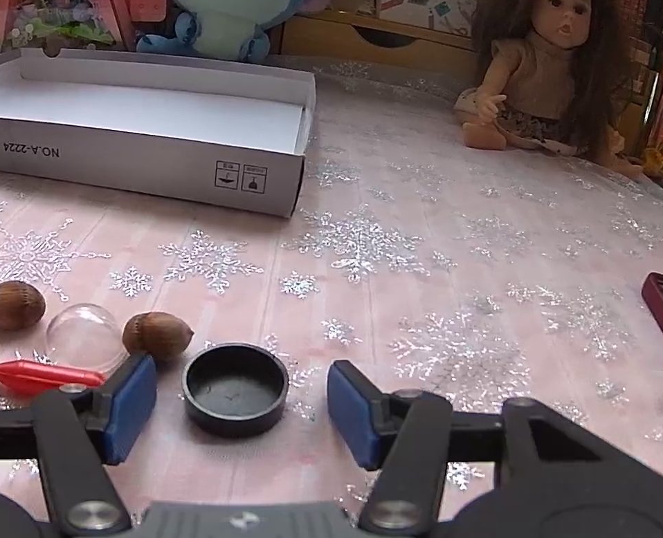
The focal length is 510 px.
- Depth reading at the surface at column 33, row 218 in centimetres? Just the number.
= 22.3
- depth of the surface at column 419, row 350
Give it in centimetres. Just the number.
= 20.3
- Estimate, in the real 3D scene, the distance from the surface at column 33, row 218 to the surface at column 419, row 350. Give it in centimetres. Just the number.
= 19.1
- In this picture, how far from the camera is the surface at column 392, row 306 in centimetres? Just the number.
= 22.5
- Camera distance of the surface at column 362, row 110 in centimetres? Just the number.
= 48.8
- Please tell me the depth of the surface at column 175, row 298 as seen from the camera. Give it in centimetres. Just the number.
= 20.1
- Estimate the real-world distance between the surface at column 20, row 332 and the surface at column 175, row 298. Give it in centimetres. Just the number.
= 6.4
